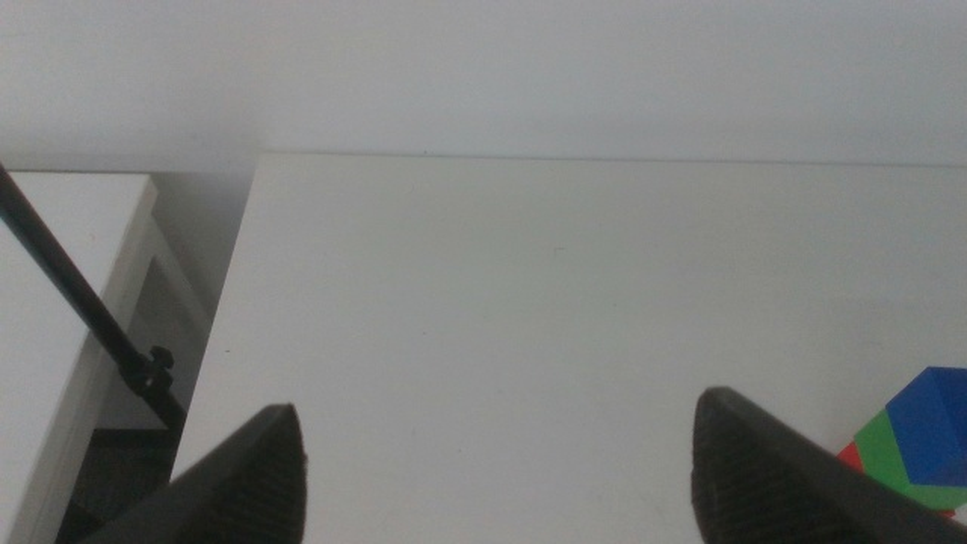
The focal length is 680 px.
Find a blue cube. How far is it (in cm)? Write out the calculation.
Location: (928, 407)
Opposite edges: (926, 369), (926, 484)
Size in the image = 484 − 369 = 115 px
Actual size ≈ 6.3 cm
Distance = focal length × actual size / size in the image = 680 × 6.3 / 115 = 37.3 cm
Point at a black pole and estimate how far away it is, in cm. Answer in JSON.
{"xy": [145, 375], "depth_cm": 60.3}
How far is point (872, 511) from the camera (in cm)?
7.7
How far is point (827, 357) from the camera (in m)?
0.553
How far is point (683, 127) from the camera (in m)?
0.647
